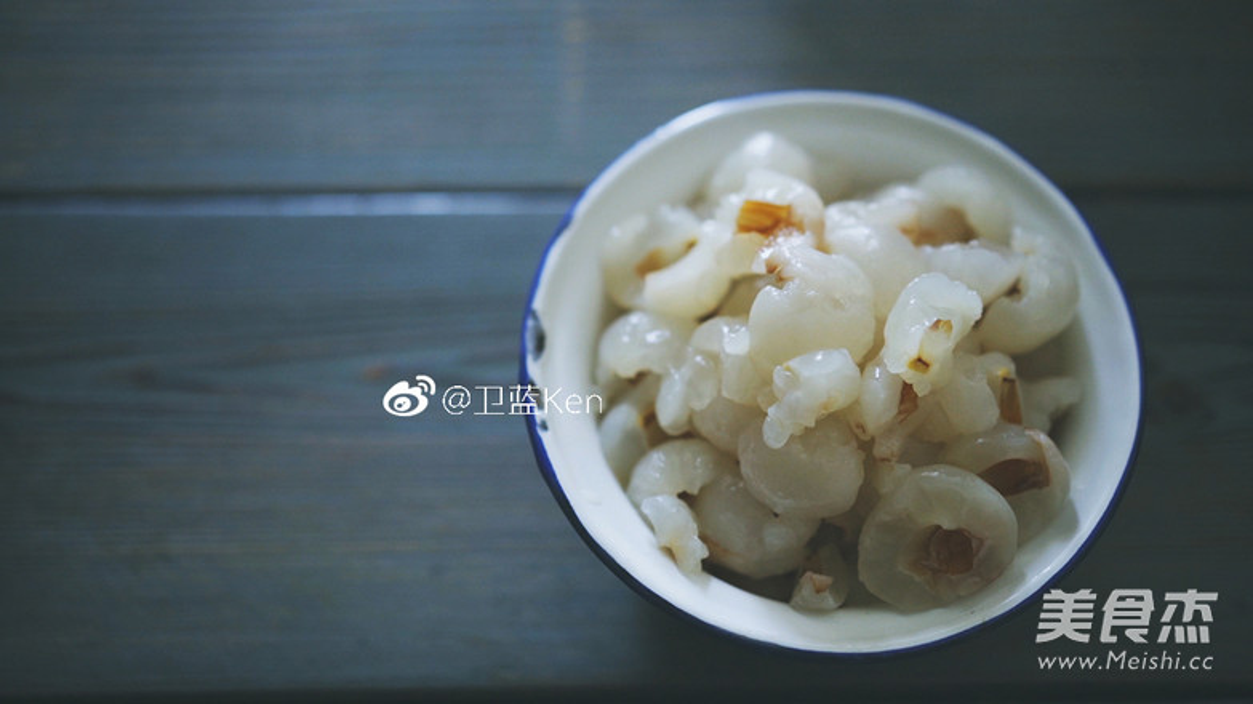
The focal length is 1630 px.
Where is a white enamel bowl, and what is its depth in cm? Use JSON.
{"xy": [872, 159], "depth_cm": 39.3}
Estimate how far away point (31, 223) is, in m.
0.456
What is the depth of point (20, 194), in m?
0.458
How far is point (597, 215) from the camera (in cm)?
37.9
